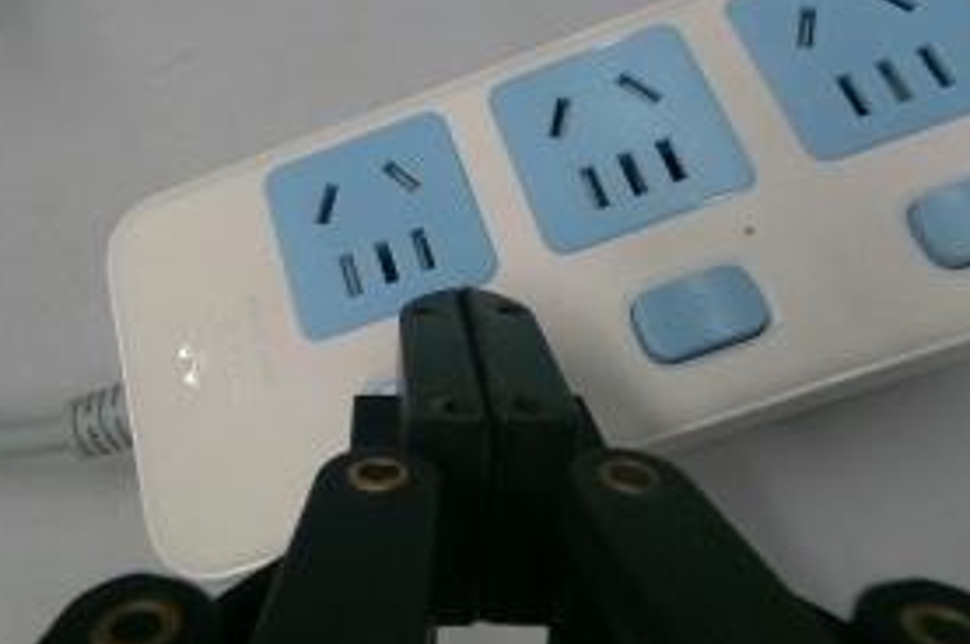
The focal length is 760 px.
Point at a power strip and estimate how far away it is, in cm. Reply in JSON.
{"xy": [621, 208], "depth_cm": 12.1}
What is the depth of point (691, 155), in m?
0.121
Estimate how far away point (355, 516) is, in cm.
6.4
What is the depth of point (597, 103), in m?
0.127
